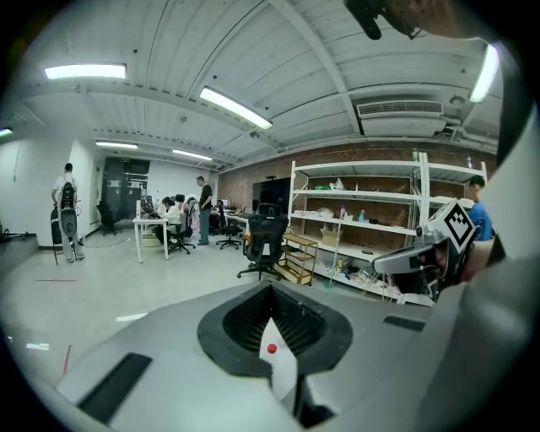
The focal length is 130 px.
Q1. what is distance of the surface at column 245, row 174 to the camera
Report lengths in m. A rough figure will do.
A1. The camera is 4.20 m from the surface at column 245, row 174.

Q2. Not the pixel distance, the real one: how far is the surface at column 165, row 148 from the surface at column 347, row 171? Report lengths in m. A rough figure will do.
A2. The distance is about 5.04 m.

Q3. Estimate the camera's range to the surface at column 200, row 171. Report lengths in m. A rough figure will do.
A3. Somewhere near 4.65 m.

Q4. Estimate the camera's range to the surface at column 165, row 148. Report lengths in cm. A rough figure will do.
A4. About 316 cm.

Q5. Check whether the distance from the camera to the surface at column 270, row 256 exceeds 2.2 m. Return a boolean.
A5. False

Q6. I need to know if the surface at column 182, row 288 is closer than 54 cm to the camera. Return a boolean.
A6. False

